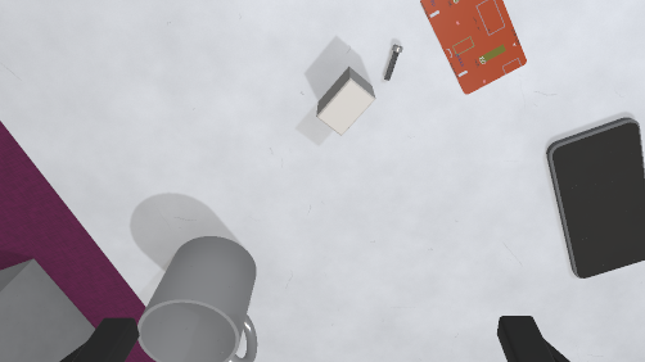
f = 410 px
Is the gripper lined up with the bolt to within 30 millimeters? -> No.
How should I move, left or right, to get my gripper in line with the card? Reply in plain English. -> Right, judging by the image.
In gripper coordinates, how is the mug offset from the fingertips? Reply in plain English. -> You'd move 134 millimeters left, 221 millimeters down and 201 millimeters forward.
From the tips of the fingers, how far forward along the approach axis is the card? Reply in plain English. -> Something like 242 millimeters.
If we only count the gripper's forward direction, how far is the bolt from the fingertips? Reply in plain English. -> Estimated 234 millimeters.
